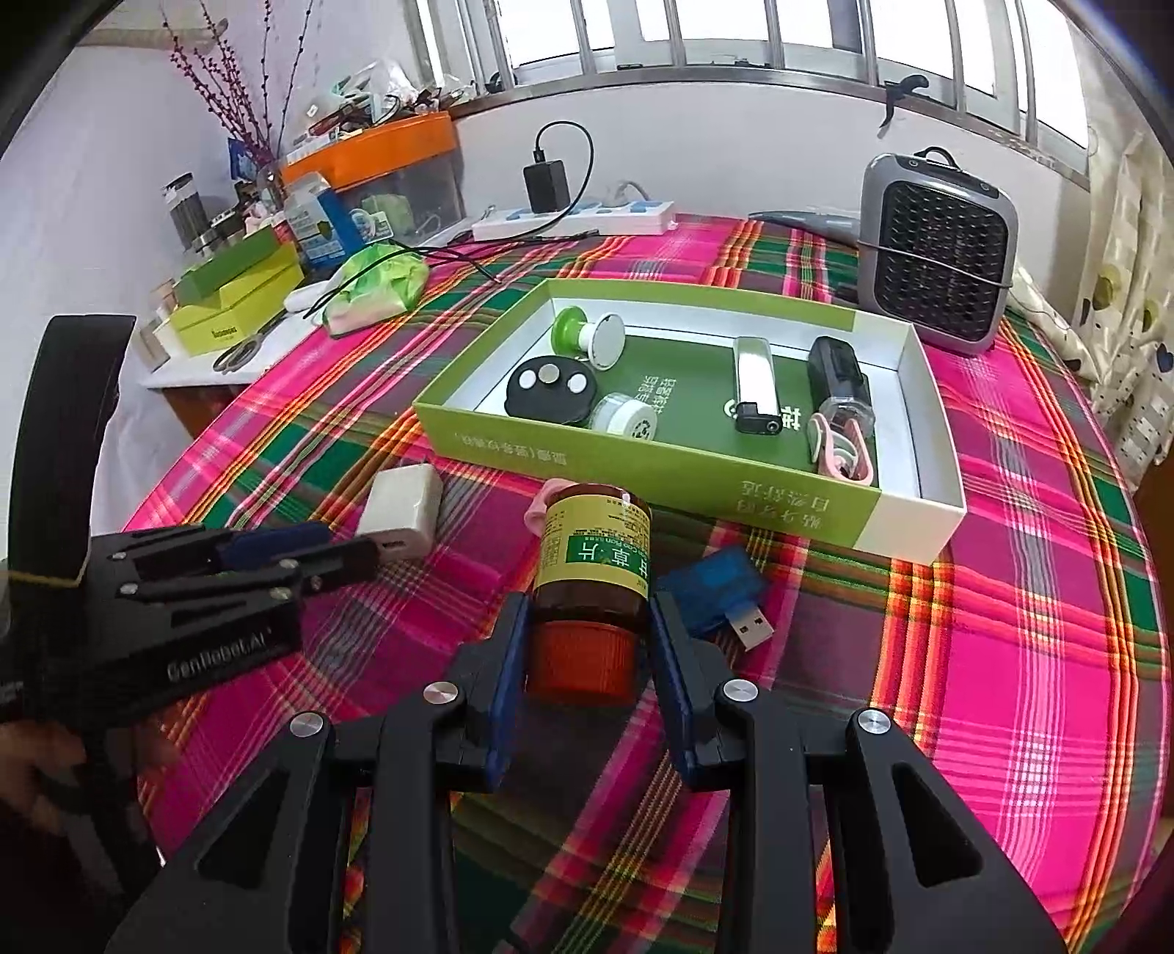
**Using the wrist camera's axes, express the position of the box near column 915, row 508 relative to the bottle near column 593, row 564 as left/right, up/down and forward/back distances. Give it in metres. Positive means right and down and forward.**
(0.111, -0.012, 0.016)

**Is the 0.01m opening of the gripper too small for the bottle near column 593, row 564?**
yes

